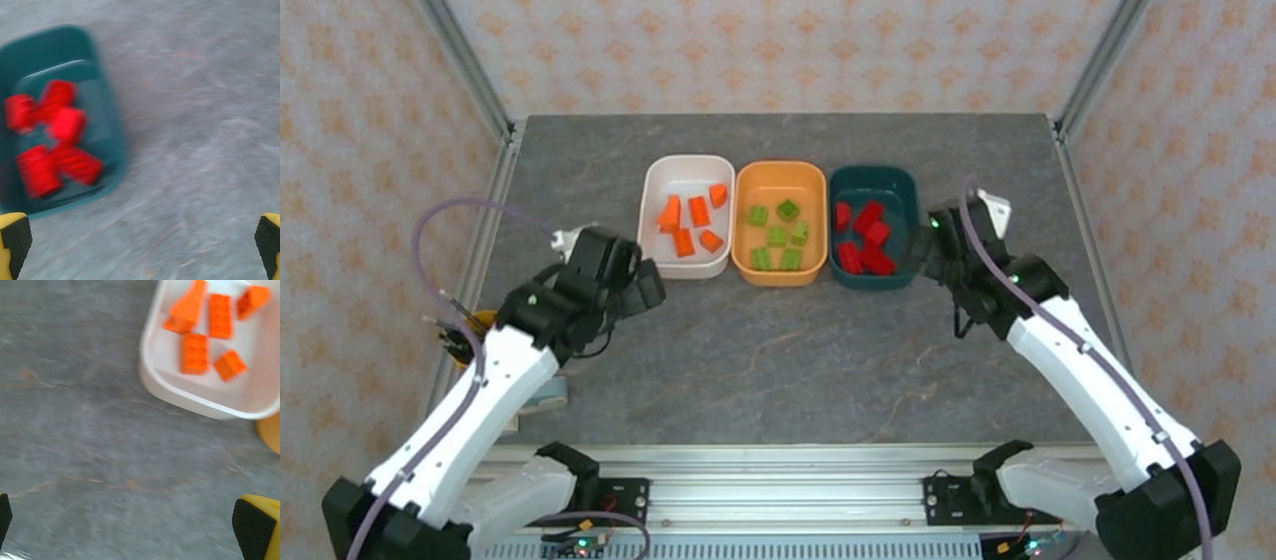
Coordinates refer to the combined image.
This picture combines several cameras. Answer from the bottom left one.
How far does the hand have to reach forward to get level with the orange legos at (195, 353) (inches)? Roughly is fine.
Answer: 9 inches
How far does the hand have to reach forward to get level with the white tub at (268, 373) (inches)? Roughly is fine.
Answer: 8 inches
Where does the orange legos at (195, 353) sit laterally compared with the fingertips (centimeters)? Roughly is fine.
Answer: right by 9 centimeters
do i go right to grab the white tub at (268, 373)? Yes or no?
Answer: yes
